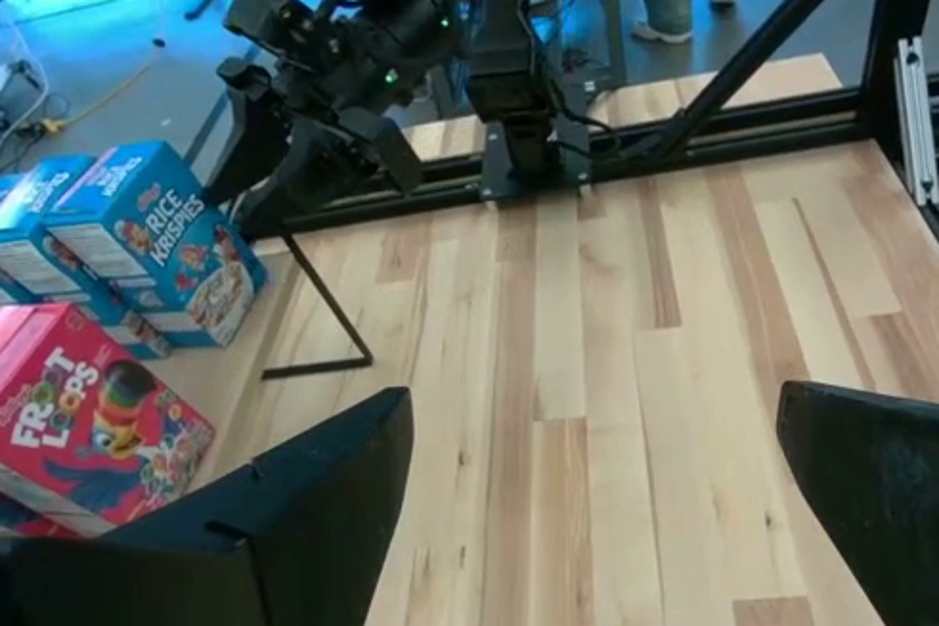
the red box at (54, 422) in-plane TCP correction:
left by 9 inches, down by 4 inches
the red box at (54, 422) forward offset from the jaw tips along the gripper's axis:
6 inches
